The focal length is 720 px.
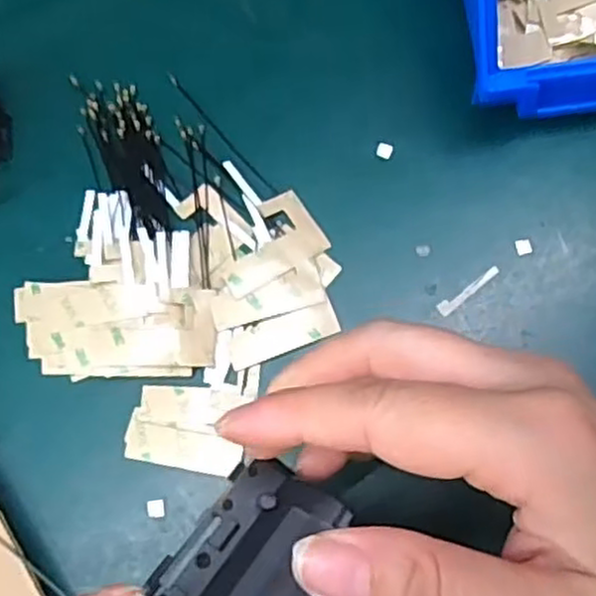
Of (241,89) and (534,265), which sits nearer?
(534,265)

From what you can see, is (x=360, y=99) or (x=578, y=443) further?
(x=360, y=99)

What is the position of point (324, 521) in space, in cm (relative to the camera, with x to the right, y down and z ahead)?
(0.7, 5.6, 18.3)

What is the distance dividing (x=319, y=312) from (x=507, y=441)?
138 mm

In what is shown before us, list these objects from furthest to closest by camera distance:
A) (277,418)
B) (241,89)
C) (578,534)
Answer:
1. (241,89)
2. (277,418)
3. (578,534)

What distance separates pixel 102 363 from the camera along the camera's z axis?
0.270m

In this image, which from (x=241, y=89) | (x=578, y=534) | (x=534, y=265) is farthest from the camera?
(x=241, y=89)

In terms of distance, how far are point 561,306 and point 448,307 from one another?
4.4 centimetres

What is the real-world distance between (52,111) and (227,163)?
0.075 metres

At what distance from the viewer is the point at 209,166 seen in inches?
11.53

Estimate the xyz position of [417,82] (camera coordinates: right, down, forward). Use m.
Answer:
(0.050, -0.088, 0.291)

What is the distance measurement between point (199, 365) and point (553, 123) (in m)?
0.170

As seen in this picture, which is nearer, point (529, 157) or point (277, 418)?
point (277, 418)

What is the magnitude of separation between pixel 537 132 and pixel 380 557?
0.655ft

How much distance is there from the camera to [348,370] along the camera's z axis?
0.596 ft

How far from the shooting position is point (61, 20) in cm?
30.9

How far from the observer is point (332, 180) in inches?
11.42

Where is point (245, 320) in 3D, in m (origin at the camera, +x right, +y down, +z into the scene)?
(-0.018, 0.008, 0.274)

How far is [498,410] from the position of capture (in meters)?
0.146

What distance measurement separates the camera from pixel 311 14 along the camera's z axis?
30.3 cm

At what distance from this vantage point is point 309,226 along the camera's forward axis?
28.3cm

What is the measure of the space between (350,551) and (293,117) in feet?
0.642

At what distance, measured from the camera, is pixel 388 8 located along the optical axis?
0.298 metres
